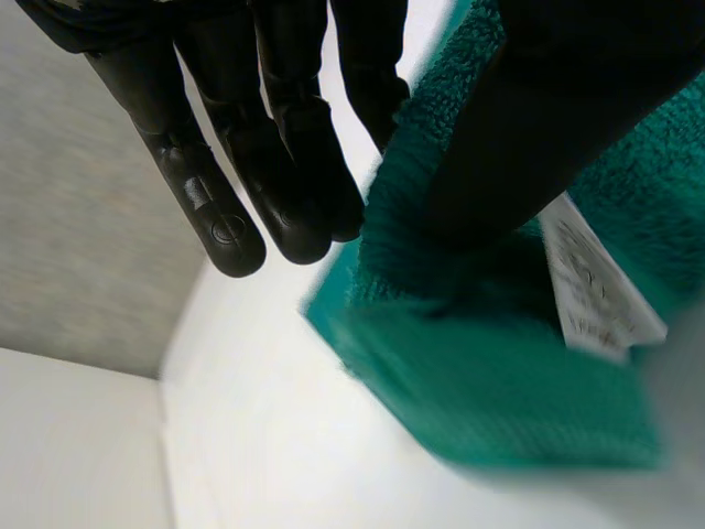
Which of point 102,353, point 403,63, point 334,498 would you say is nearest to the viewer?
point 334,498

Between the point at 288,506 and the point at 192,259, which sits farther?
the point at 192,259

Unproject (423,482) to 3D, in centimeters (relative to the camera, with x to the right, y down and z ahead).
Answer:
(3.4, 10.4, 20.8)

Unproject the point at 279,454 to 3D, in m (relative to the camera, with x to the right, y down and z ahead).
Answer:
(-0.057, 0.142, 0.328)

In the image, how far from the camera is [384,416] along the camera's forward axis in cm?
25.2

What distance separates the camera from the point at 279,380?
1.213 feet

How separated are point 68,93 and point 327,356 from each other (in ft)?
1.776

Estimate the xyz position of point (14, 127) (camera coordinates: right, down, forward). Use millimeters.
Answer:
(-446, -186, 564)

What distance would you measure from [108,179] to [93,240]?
0.095m

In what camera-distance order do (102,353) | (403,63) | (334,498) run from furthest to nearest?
(102,353) → (403,63) → (334,498)

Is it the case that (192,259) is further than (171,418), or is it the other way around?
(192,259)

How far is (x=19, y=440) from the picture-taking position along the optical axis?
0.469 meters

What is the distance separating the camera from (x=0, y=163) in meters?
0.567

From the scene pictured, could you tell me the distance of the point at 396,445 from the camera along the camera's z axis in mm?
236

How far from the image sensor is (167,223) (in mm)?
680

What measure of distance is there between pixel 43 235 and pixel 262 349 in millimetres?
421

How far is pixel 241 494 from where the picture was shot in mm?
352

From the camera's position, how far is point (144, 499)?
45.7 centimetres

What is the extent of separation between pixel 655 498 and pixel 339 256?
254 millimetres

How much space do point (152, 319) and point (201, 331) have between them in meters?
0.150

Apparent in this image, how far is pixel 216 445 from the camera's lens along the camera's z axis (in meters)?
0.424

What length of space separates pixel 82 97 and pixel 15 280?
27.4 centimetres

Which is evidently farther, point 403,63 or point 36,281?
point 36,281
